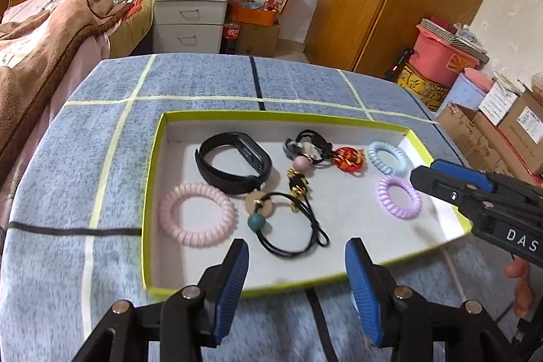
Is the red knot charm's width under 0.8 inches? no
